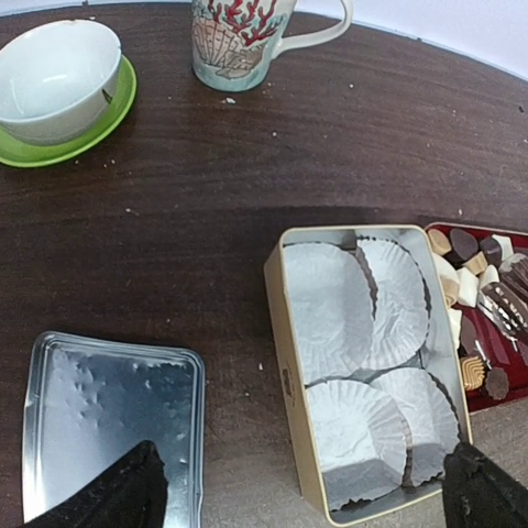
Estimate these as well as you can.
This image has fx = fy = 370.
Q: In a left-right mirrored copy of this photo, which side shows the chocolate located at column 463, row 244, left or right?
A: Left
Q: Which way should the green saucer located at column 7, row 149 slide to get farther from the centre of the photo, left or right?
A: Left
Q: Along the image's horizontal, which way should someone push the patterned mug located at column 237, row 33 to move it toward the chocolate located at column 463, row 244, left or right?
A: Right
